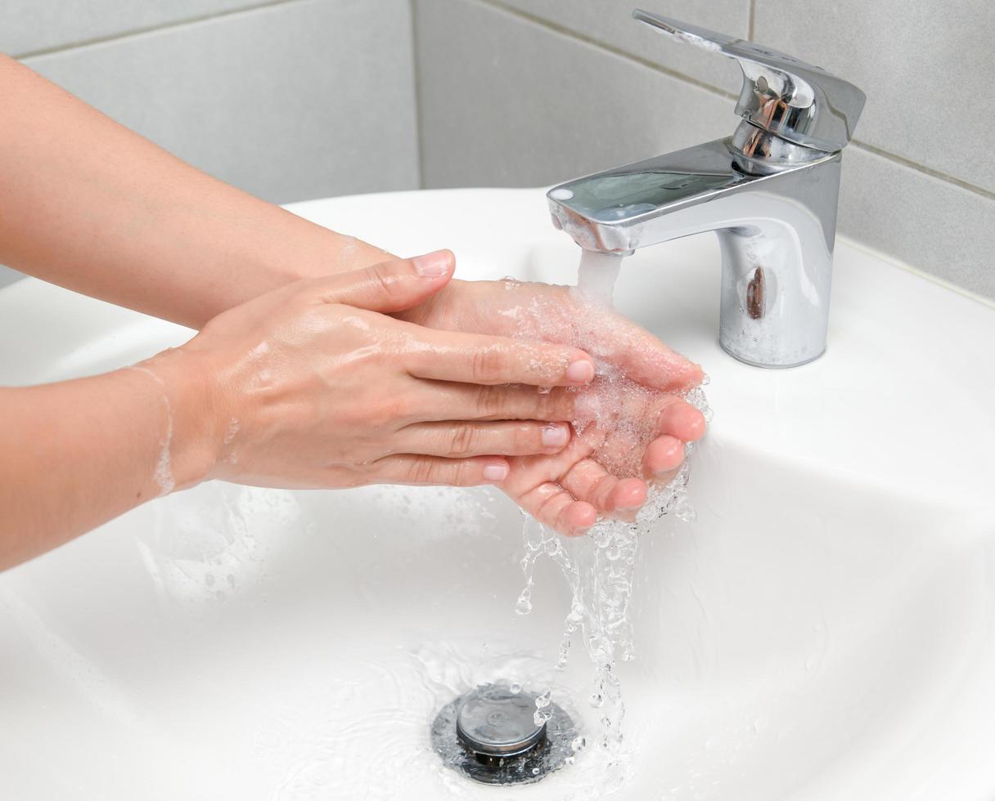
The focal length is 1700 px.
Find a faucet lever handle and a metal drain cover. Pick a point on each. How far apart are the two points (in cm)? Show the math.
Faucet lever handle: at (779, 87), depth: about 69.6 cm
Metal drain cover: at (502, 736), depth: about 74.9 cm
Gap across the image: about 29.9 cm
Depth gap = 74.9 - 69.6 = 5.3 cm
Total distance = sqrt(gap across the image^2 + depth gap^2) = sqrt(29.9^2 + 5.3^2) = 30.4 cm
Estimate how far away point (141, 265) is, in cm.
77.3
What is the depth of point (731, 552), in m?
0.735
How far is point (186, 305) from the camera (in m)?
0.786
